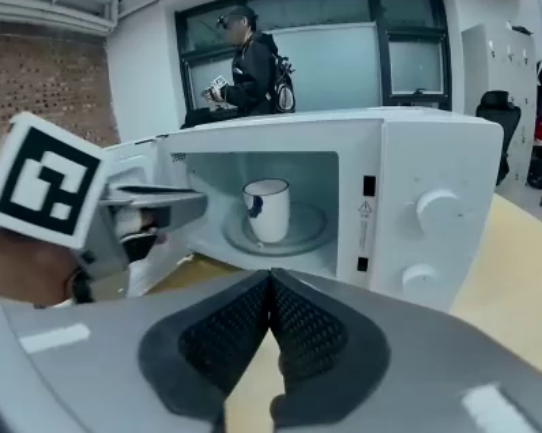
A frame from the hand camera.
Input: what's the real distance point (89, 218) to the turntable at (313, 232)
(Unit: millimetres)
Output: 340
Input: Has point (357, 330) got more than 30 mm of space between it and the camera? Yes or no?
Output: yes
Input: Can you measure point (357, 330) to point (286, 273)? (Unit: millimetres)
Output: 49
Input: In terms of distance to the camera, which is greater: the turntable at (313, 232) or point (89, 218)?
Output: turntable at (313, 232)
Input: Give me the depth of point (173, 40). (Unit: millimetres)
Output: 1838
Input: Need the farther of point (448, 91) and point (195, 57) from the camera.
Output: point (195, 57)
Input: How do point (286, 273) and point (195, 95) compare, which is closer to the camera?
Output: point (286, 273)
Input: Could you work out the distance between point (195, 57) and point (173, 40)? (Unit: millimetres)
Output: 367
